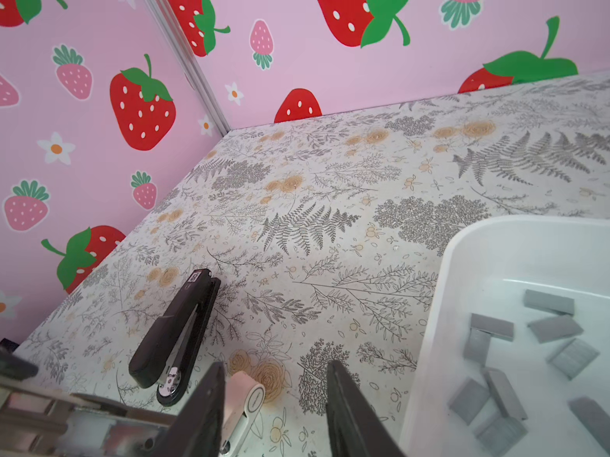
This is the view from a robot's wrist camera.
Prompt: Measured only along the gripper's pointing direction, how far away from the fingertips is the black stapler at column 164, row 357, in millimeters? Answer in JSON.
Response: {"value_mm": 132}

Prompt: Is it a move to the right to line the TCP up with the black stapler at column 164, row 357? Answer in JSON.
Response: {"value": false}

